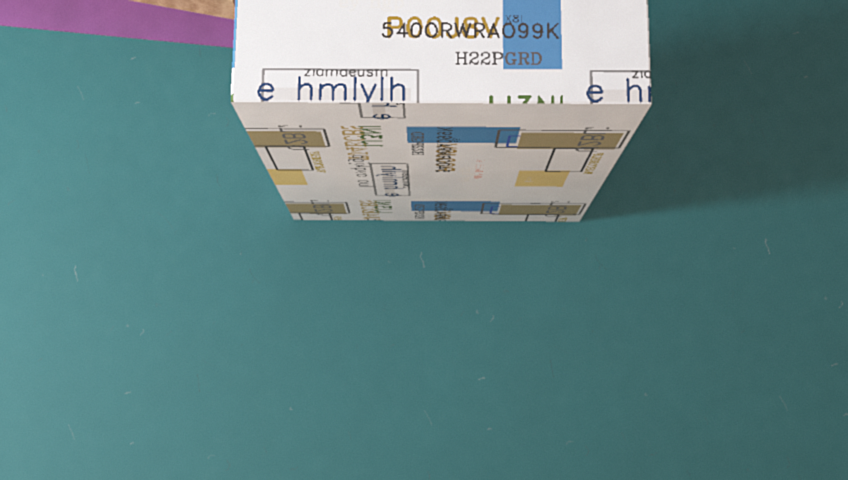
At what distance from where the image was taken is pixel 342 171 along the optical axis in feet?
1.809

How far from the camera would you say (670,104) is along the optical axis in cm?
67.5

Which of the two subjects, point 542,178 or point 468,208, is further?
point 468,208

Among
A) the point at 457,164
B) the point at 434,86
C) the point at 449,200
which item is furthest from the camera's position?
the point at 449,200

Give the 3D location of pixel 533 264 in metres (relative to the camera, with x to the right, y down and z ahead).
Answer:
(0.066, 0.015, 0.654)

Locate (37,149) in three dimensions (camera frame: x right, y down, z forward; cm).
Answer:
(-23.9, -5.6, 67.0)

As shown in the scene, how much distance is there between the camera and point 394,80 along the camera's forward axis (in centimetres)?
44.8

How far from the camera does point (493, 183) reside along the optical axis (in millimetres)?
573

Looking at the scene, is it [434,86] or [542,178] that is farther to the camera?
[542,178]

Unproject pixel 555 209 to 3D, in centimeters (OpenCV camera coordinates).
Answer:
(7.6, -1.8, 62.9)

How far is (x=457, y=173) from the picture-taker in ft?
1.816

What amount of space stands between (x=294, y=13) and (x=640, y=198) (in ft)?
0.944

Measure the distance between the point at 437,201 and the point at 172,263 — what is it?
16.9 centimetres

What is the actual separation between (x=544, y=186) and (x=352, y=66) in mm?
165

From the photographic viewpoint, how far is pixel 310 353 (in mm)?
643

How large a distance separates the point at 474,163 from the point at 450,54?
0.094 meters

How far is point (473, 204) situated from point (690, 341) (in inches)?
6.11

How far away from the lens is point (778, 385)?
639 millimetres

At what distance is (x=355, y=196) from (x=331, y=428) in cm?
13.9

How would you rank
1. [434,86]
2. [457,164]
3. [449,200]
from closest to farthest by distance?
[434,86], [457,164], [449,200]

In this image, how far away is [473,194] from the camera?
596 millimetres

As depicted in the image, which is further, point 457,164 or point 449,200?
point 449,200

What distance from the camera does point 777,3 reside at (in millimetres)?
688
